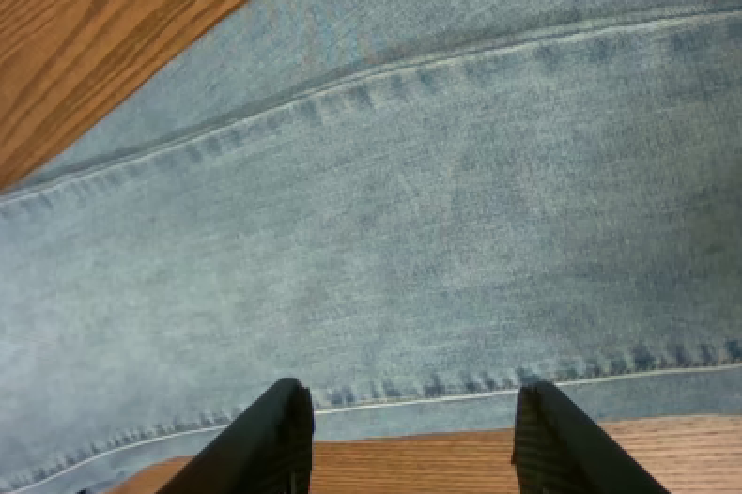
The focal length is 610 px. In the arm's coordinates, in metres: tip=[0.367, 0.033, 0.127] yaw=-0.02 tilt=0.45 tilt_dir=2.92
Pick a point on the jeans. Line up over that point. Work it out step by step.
Jeans: pixel (515, 162)
Going straight down, the gripper lands at: (582, 170)
Offset right in the image: about -0.024 m
Offset up in the image: about 0.000 m
Image right, in the arm's axes = (cos(yaw), sin(yaw)) = (cos(-0.02), sin(-0.02)) = (1.000, -0.020)
Image up, in the arm's axes = (-sin(yaw), cos(yaw)) = (0.020, 1.000)
Move = offset right * image right + offset up * image up = -0.024 * (1.000, -0.020) + 0.000 * (0.020, 1.000) = (-0.024, 0.000) m
Goal = tip + move = (0.367, 0.033) + (-0.024, 0.000) = (0.343, 0.033) m
Length of the move = sqrt((-0.024)^2 + 0.000^2) = 0.024 m
Lined up already (within 0.02 m)? 0.024 >= 0.02, so no
